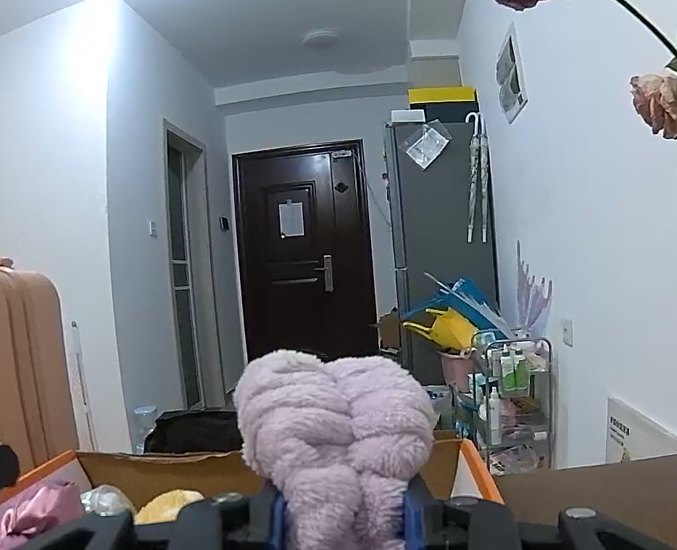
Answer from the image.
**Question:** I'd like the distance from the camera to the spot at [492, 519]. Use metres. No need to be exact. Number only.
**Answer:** 0.09

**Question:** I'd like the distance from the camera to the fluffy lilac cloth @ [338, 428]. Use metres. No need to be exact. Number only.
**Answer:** 0.13

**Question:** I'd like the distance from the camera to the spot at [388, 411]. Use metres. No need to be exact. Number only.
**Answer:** 0.14

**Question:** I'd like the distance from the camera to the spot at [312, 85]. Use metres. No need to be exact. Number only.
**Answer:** 4.49

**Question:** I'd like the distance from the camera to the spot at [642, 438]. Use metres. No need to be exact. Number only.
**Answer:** 1.04

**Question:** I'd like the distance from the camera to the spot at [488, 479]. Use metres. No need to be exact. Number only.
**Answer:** 0.29

